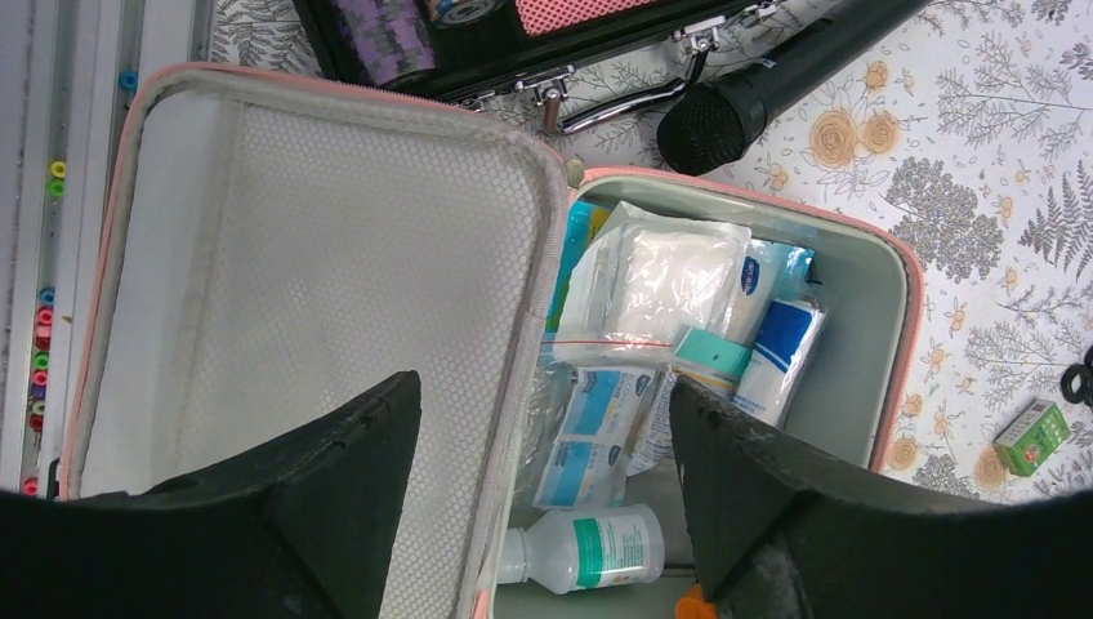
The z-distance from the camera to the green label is 30.8 centimeters.
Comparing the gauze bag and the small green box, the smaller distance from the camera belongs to the gauze bag.
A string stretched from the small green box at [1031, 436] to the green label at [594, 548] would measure 40.7 centimeters.
